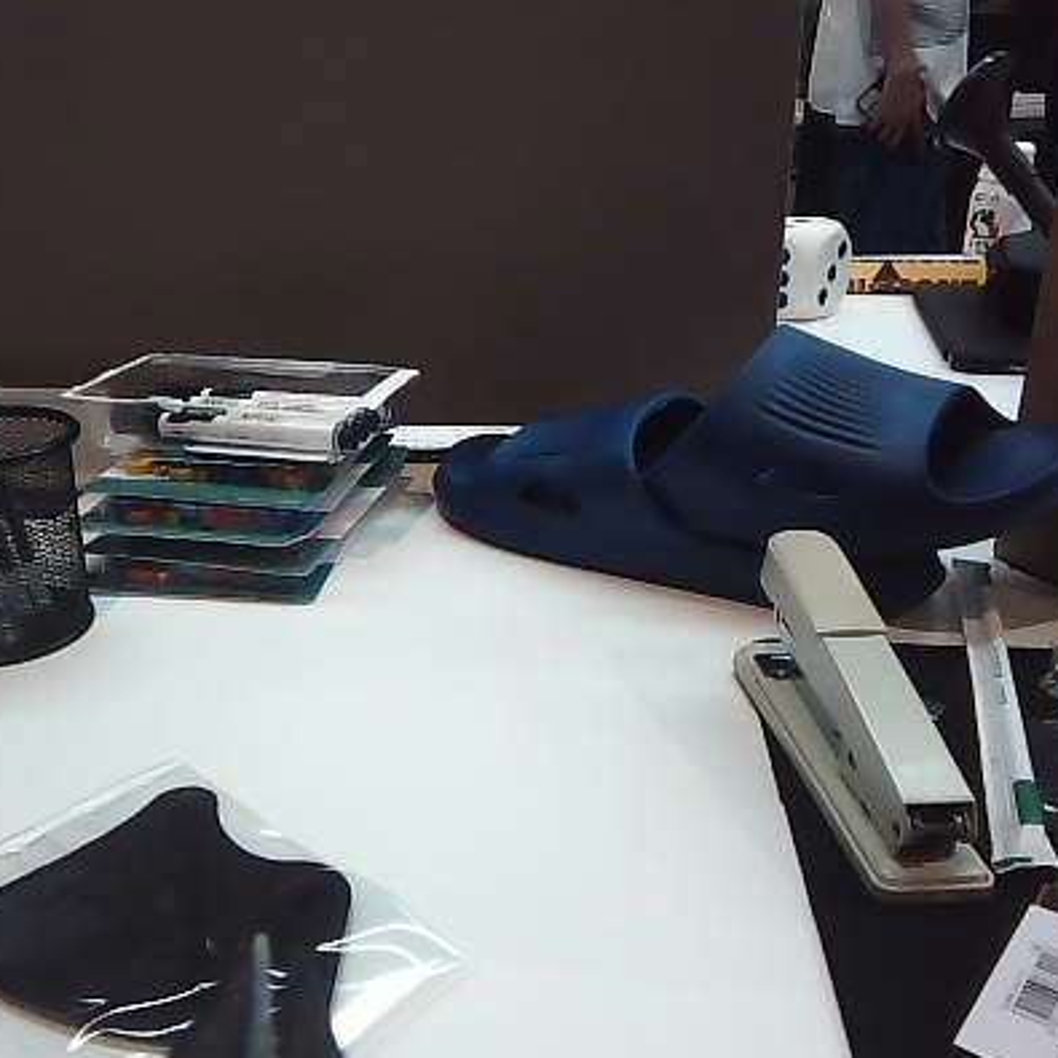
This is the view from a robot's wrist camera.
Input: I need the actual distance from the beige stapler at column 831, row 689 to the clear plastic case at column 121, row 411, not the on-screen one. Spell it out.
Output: three hundred ninety-six millimetres
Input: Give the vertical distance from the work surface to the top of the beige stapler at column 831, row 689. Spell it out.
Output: sixty-five millimetres
